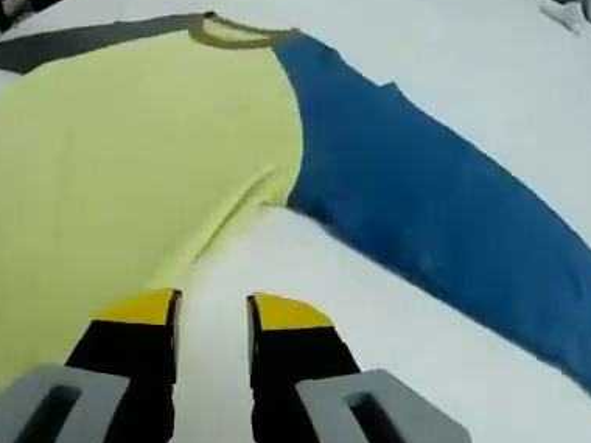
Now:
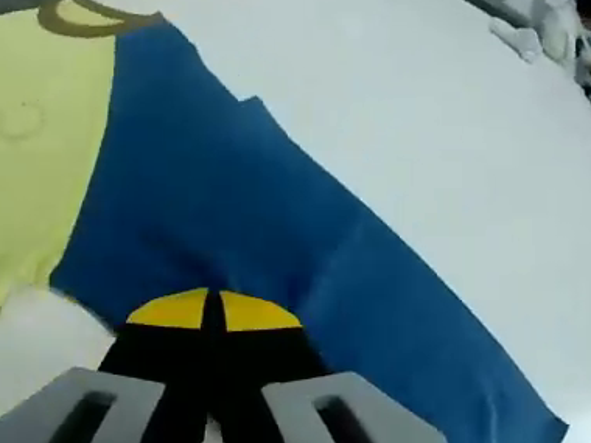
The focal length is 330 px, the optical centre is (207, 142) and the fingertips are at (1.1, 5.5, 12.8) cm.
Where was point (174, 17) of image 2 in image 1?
[306, 30]
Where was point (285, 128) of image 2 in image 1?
[413, 101]
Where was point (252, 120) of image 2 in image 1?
[393, 98]
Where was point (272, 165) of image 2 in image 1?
[421, 128]
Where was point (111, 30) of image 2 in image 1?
[264, 43]
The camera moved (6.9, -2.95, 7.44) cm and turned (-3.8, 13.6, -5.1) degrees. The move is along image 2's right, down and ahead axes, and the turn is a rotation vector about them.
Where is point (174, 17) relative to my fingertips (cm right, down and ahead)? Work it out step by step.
Same point in image 1: (306, 30)
Lens distortion: too large to triangulate
Depth ~ 27.6 cm
Right of the camera ~ -2.8 cm
Down from the camera ~ -11.0 cm
Offset = (right, down, depth) - fingertips = (-2.8, -11.0, 27.6) - (1.1, 5.5, 12.8) = (-3.9, -16.5, 14.8) cm
Between the fingers? no
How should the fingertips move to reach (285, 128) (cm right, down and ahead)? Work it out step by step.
Same point in image 1: (413, 101)
Lens distortion: too large to triangulate
Depth ~ 18.9 cm
Right of the camera = (x - centre x) * depth / focal length = (285 - 207) * 18.9 / 330 = 4.5 cm
Down from the camera = (y - centre y) * depth / focal length = (128 - 142) * 18.9 / 330 = -0.8 cm
Offset = (right, down, depth) - fingertips = (4.5, -0.8, 18.9) - (1.1, 5.5, 12.8) = (3.4, -6.3, 6.1) cm
Between the fingers? no
